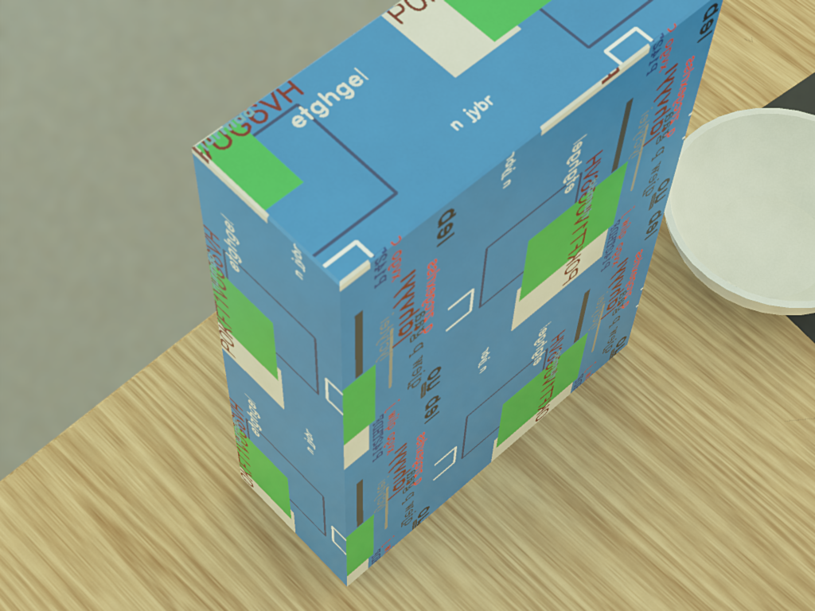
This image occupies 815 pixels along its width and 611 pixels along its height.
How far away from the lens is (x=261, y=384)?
53.5 centimetres

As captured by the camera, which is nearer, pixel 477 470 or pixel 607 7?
pixel 607 7

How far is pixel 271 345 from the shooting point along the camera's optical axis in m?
0.502

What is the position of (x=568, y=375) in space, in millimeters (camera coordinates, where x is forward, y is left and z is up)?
(634, -62, -27)

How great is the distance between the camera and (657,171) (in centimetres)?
54.9

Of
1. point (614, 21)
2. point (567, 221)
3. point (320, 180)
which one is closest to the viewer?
point (320, 180)

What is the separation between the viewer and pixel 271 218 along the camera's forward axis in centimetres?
43.7

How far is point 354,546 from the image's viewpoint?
0.584 meters

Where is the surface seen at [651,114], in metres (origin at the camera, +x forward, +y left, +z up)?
(0.508, -0.075, 0.059)

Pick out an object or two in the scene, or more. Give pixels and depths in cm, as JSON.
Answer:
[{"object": "box", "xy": [437, 245], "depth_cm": 45.5}]

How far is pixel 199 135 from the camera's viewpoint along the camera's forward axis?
118.4 cm

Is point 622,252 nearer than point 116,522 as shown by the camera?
Yes

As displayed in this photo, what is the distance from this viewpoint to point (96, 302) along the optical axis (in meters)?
1.231

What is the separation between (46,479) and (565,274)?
220 mm

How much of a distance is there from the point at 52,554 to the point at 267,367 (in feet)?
0.491

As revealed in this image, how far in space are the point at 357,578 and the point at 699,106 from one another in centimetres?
26.8

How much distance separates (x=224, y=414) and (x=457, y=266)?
0.197 metres

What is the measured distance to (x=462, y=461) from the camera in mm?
609
